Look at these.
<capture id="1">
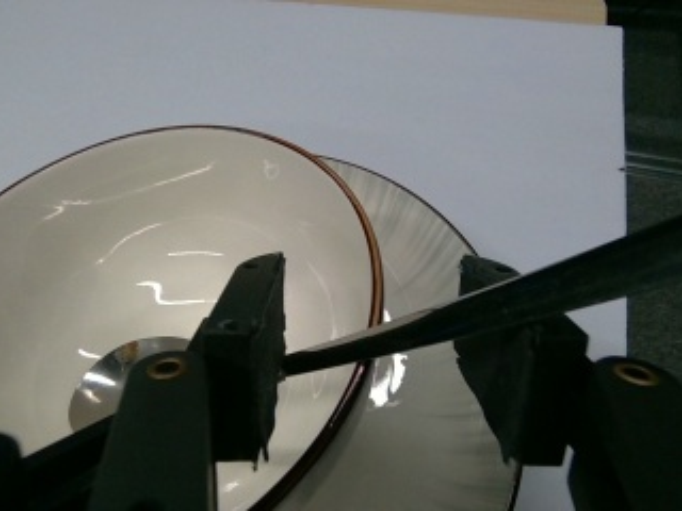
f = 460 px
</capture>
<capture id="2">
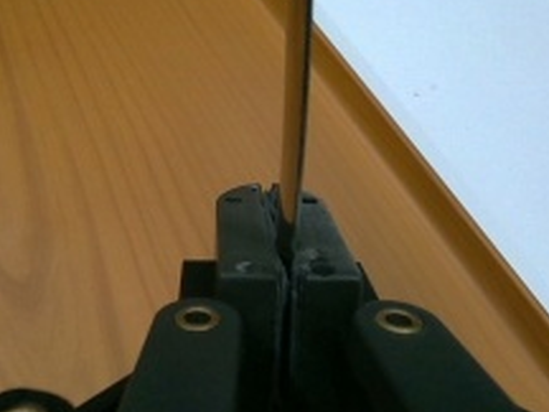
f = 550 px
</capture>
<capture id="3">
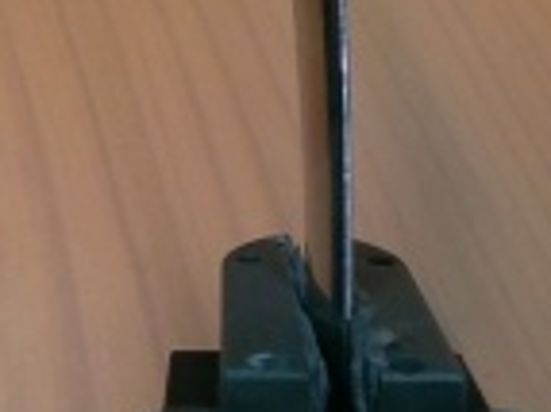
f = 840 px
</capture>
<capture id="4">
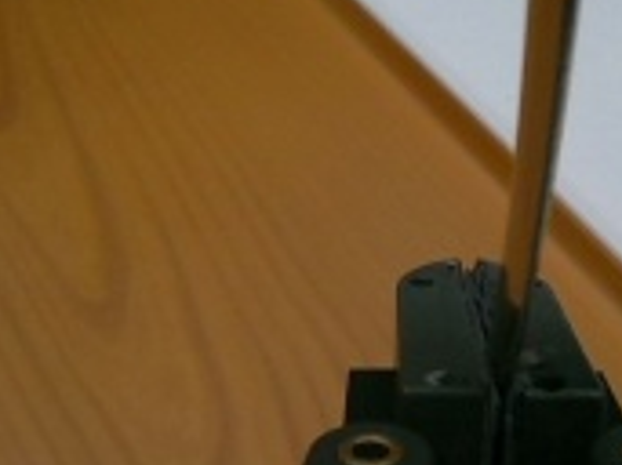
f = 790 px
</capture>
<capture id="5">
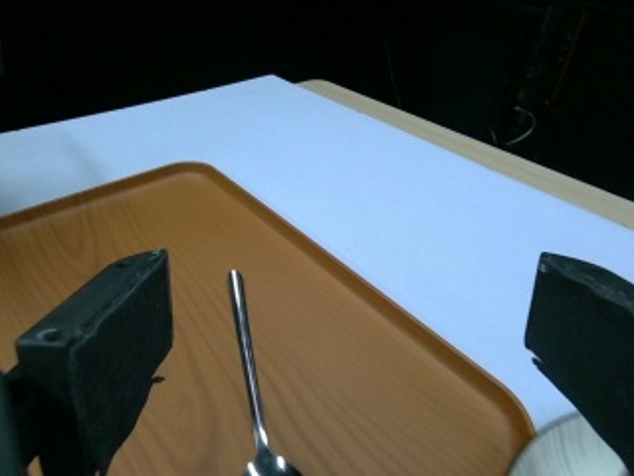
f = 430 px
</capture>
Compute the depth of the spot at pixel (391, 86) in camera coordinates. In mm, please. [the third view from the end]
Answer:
140
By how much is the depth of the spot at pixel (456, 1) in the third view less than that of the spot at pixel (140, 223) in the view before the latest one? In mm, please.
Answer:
123
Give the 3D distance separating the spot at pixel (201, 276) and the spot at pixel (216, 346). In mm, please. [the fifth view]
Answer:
66
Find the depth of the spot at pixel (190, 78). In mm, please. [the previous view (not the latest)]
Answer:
313
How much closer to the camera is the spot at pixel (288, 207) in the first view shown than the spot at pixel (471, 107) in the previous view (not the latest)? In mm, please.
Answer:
177
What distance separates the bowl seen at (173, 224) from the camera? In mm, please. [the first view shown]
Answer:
139
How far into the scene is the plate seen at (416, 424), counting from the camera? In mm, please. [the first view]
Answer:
140
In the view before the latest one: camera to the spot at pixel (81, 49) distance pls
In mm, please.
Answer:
325
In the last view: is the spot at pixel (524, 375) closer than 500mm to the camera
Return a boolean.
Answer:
true
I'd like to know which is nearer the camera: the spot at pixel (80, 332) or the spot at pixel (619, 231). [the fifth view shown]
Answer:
spot at pixel (80, 332)
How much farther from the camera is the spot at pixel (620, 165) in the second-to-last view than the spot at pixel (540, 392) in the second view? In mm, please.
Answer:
103
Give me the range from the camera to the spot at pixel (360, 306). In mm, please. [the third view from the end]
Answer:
83
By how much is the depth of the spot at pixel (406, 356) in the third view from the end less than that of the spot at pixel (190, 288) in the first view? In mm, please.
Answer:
70
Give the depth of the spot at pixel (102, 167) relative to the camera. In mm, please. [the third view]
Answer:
130
